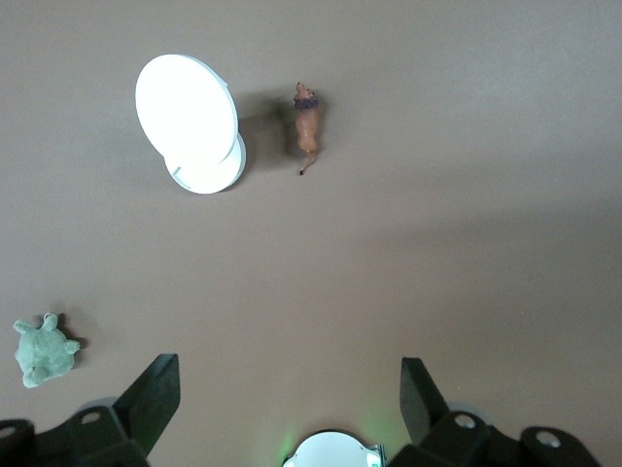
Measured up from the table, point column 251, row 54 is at 0mm.
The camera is 606mm above the table.
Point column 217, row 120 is 217mm above the table.
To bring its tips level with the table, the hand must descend 462mm.
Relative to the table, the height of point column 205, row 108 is 216mm.
